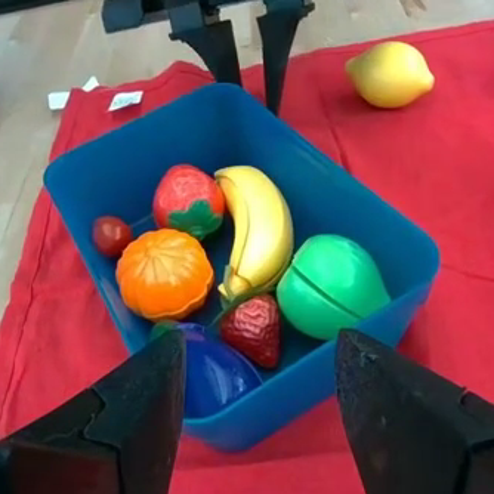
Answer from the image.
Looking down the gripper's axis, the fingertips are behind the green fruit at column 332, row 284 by 4 in.
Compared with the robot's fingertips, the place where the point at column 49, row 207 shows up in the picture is higher.
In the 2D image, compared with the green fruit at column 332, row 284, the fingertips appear lower.
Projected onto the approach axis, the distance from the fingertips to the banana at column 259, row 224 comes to 6 in.
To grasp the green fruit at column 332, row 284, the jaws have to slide right.
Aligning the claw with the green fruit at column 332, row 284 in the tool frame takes 2 in to the right and 1 in down.
